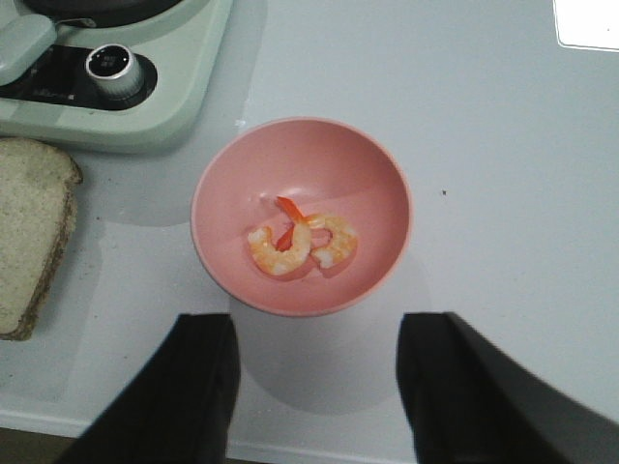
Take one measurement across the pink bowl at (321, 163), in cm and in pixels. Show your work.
Actual span ≈ 13.1 cm
Edge pixels: (191, 217), (411, 217)
Span in pixels = 411 − 191 = 220 px
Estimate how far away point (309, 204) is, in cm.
34.1
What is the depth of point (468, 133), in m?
0.378
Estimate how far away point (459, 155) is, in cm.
36.9
